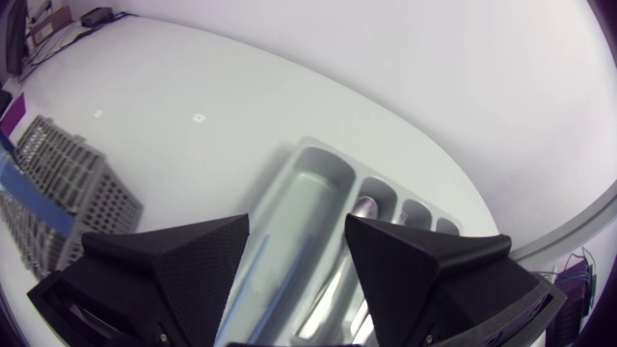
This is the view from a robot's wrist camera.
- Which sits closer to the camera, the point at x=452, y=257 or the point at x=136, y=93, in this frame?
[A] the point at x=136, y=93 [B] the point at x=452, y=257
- [B]
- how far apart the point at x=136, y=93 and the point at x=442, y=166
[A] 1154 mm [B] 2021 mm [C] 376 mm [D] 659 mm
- [D]
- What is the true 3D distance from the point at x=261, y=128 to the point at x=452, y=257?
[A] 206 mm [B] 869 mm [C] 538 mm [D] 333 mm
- [D]
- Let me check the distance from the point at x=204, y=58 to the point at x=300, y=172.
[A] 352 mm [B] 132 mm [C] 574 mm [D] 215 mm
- [A]
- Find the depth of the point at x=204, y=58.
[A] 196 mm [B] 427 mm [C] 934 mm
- [B]
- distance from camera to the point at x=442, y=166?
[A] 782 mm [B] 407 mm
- [B]
